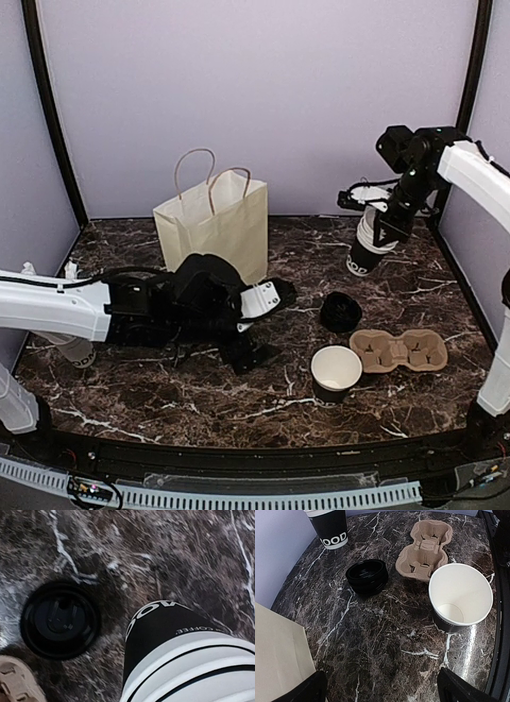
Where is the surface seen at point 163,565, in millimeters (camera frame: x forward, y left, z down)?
(289, -48, -53)

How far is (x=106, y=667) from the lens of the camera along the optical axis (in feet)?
0.949

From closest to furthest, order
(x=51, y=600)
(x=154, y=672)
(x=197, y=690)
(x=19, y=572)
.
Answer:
(x=197, y=690)
(x=154, y=672)
(x=51, y=600)
(x=19, y=572)

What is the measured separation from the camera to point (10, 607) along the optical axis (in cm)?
26.6

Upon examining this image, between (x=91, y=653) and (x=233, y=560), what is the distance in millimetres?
244

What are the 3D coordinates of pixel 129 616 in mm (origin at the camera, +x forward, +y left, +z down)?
(288, -3, 13)

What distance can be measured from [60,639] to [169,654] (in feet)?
0.615

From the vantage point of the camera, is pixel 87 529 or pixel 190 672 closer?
pixel 190 672

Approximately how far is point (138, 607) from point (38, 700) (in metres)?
0.174

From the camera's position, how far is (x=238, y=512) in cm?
29.9

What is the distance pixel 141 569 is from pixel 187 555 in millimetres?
67

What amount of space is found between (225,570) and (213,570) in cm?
2.0

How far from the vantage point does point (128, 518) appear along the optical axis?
27.9 cm

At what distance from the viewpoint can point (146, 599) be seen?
0.289 metres

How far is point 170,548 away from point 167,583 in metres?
0.049

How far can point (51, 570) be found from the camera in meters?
0.271

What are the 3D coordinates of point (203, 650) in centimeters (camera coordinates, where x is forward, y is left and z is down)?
(8.8, -3.2, 1.8)

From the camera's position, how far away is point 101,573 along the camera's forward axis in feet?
0.917

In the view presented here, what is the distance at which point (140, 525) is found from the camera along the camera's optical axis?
0.925ft

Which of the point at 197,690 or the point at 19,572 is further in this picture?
the point at 19,572

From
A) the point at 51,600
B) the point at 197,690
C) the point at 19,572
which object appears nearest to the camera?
the point at 197,690

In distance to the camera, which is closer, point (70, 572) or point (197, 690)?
point (197, 690)

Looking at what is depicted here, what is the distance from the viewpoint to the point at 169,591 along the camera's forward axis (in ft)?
0.960
